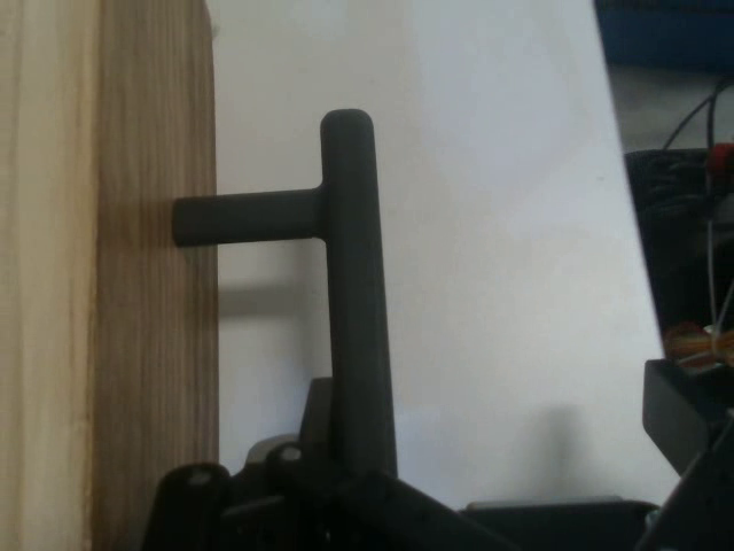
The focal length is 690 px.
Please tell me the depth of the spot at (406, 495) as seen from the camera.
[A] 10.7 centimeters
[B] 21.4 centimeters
[A]
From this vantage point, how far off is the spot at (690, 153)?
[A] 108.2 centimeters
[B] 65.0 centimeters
[B]
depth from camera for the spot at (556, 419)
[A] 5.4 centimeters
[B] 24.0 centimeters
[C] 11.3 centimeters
[B]
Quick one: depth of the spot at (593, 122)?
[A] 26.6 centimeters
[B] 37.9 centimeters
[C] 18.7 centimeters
[A]
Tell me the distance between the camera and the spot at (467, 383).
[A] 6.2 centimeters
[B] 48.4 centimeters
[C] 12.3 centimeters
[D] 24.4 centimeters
[D]
